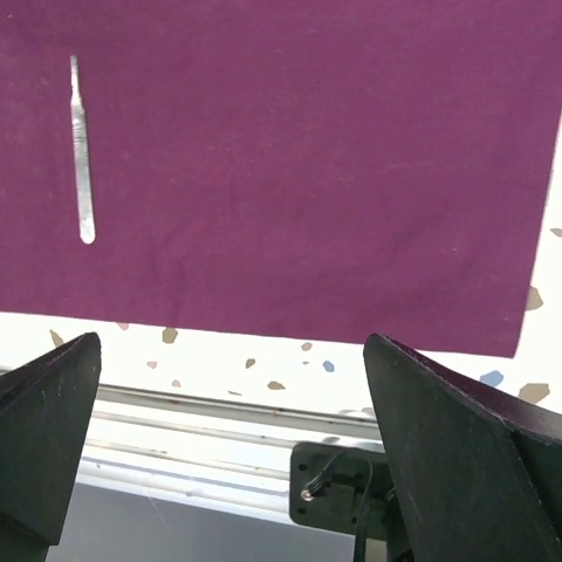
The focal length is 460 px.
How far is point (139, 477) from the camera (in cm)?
39.4
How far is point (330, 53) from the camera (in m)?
0.257
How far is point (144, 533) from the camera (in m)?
0.413
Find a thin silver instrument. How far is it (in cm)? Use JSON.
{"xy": [88, 233], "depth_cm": 33.5}
